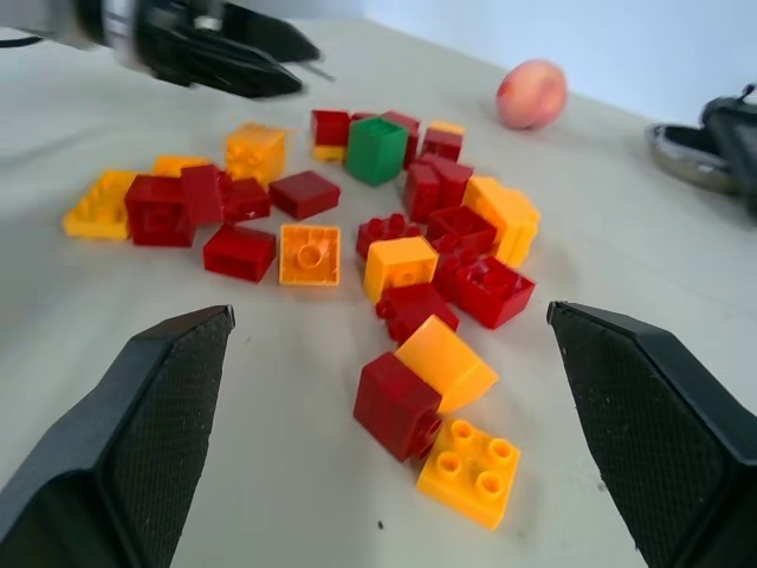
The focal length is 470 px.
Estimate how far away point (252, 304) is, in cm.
25.0
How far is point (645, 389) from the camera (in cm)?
7.1
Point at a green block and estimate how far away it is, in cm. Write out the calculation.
Position in the image: (376, 144)
Edges: (370, 183), (381, 117)
Apparent size = √((381 − 370)² + (183 − 117)²) = 67 px
Real size ≈ 5.4 cm
Depth = focal length × real size ÷ apparent size = 470 × 5.4 ÷ 67 = 37.9 cm
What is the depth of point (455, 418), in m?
0.209
